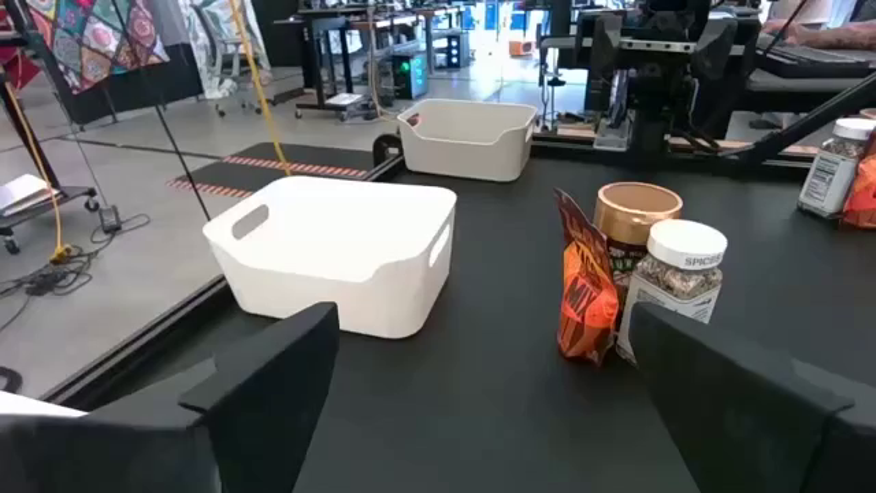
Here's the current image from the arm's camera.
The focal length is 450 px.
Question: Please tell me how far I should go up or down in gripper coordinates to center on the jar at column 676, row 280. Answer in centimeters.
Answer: down by 5.6 cm

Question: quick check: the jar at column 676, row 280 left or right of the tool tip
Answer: right

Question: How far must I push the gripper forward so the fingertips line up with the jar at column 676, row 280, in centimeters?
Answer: approximately 15.7 cm

